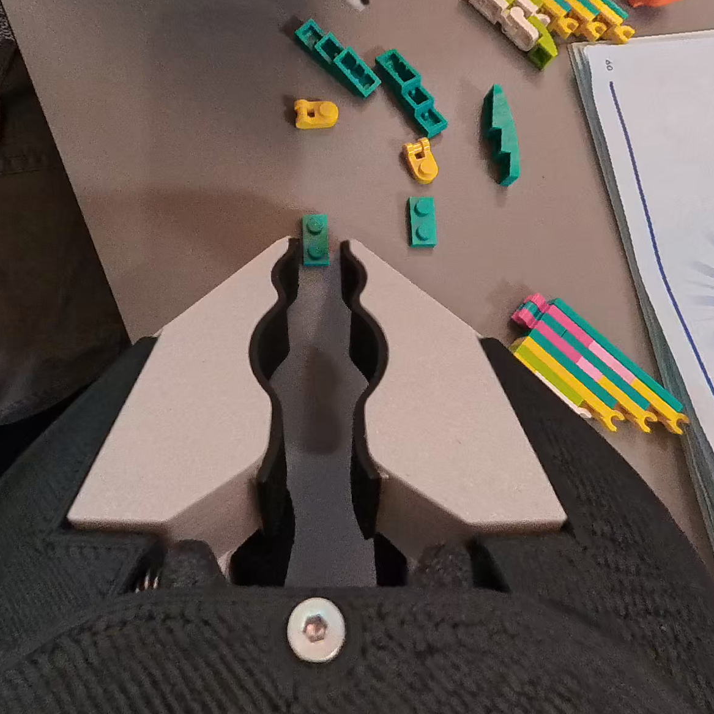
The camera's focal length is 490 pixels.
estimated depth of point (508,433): 8.1 cm
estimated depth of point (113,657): 5.1 cm
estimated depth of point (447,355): 9.4 cm
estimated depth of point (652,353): 16.7 cm
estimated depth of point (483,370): 9.1 cm
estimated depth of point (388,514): 7.7 cm
